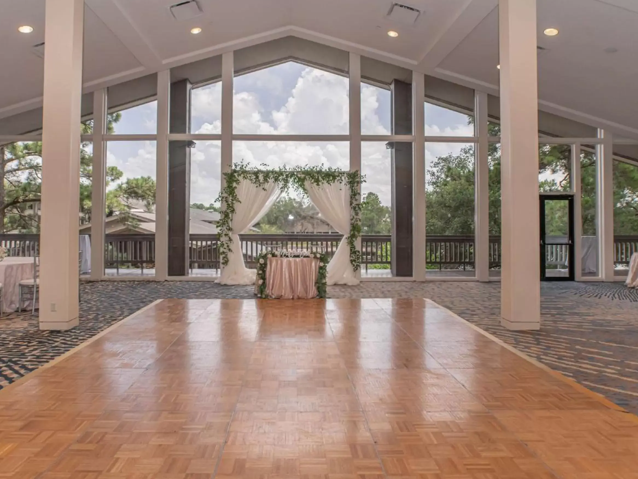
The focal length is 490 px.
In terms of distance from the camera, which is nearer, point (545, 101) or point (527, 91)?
point (527, 91)

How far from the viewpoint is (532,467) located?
7.23ft

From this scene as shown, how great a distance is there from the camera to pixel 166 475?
202 centimetres

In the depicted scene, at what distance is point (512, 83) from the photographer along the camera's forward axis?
5303mm

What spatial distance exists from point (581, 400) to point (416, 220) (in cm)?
712

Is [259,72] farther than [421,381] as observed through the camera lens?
Yes

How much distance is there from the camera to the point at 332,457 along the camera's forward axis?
88.4 inches

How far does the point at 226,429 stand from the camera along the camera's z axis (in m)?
2.52

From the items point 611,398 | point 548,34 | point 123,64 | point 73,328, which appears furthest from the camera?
point 123,64

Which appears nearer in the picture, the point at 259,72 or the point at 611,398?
the point at 611,398

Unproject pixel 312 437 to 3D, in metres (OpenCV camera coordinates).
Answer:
(-0.03, 1.00, 2.45)

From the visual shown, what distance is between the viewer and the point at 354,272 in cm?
956

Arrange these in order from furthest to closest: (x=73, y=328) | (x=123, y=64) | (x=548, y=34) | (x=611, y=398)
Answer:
(x=123, y=64) → (x=548, y=34) → (x=73, y=328) → (x=611, y=398)

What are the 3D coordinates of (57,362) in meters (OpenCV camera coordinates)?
(-2.08, 0.98, 3.71)

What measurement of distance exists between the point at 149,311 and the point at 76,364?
2.44 meters

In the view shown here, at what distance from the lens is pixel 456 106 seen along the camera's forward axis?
34.0 feet

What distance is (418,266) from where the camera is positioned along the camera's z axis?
33.1 ft

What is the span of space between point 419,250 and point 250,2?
18.5ft

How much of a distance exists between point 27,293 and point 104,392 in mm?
3940

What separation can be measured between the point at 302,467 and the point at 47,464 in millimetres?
1146

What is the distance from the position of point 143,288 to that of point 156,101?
395cm

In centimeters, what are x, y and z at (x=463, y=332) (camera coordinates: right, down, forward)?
(150, 97, 515)

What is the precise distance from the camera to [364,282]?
9.85 m
